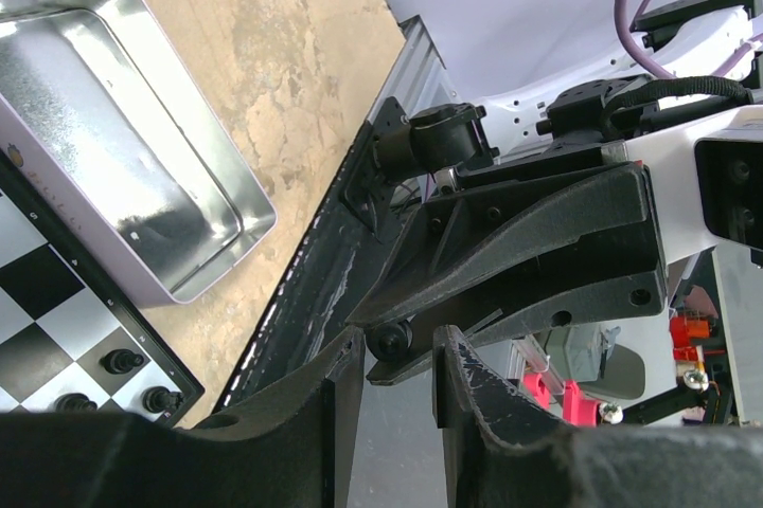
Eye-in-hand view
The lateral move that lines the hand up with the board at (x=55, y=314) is 21.0 cm left.
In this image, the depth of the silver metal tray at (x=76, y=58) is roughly 30.1 cm.
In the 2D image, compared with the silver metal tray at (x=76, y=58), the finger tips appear lower.
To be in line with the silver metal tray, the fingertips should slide 22.8 cm left.
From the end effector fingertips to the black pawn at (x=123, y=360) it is 23.2 cm.
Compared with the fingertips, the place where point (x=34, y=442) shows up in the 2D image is lower.
